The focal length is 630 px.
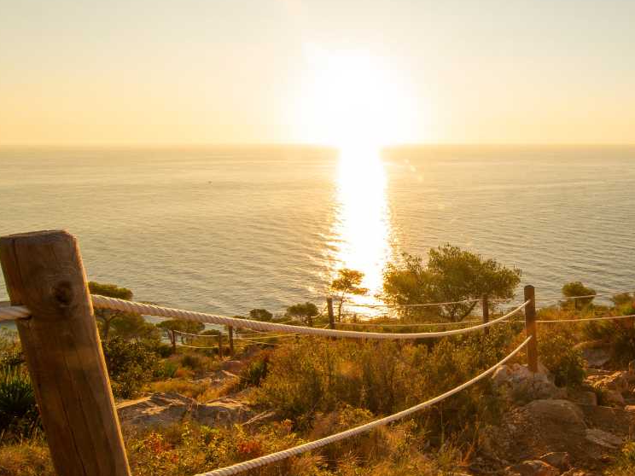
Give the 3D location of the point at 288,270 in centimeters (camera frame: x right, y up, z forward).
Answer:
(-169, -292, 5614)

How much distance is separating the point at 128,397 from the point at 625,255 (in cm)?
4939

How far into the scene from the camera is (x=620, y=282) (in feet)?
130

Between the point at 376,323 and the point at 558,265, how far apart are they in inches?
1382

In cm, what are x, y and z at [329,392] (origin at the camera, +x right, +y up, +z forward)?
(19, -156, 642)

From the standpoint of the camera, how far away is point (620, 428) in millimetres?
6280

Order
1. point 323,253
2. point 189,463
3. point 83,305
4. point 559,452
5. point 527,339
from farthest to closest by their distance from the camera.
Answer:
point 323,253
point 527,339
point 559,452
point 189,463
point 83,305

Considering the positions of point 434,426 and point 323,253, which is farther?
point 323,253

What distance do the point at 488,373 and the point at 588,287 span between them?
3702 centimetres

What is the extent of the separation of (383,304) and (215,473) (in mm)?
41317

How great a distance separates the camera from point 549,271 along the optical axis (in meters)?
46.3

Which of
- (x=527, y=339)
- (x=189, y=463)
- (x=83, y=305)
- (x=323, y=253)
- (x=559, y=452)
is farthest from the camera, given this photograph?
(x=323, y=253)

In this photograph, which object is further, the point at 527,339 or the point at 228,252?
the point at 228,252

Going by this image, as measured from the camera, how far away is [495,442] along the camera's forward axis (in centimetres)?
581

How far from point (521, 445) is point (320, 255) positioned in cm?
5809

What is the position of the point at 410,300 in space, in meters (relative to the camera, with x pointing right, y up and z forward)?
(4.78, -3.13, 30.56)

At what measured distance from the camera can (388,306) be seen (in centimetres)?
3182

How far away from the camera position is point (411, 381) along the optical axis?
21.5 ft

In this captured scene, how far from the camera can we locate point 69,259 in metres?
1.92

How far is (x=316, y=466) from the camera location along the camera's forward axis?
4196 mm

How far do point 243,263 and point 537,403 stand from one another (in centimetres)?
5387

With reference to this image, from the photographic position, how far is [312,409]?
6200mm
